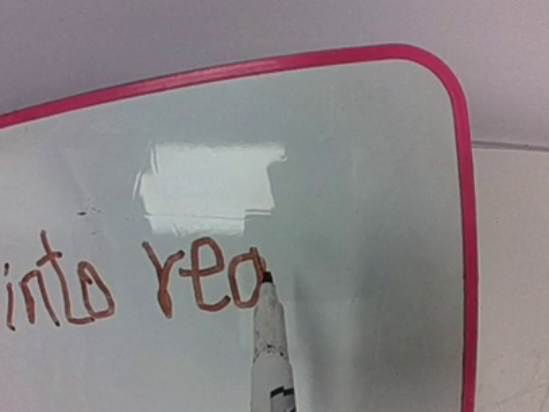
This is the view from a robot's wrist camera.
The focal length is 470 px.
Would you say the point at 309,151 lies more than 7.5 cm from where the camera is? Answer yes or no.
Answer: yes
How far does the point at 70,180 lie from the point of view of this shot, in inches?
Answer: 7.3 in
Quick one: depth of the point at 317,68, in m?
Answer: 0.173 m
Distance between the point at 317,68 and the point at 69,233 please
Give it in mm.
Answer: 124 mm
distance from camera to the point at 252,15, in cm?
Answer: 51.8 cm
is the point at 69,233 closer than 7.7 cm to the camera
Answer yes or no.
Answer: no
